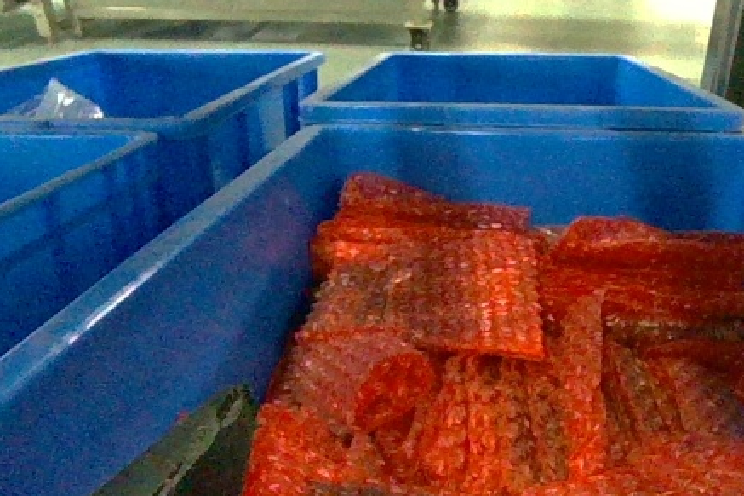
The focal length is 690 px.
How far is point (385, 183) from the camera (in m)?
0.493
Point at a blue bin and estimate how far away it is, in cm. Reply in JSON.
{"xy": [411, 87], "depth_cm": 94.9}
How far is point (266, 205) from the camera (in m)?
0.392
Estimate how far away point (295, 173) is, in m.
0.445
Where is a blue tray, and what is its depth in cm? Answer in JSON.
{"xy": [131, 355], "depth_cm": 25.3}
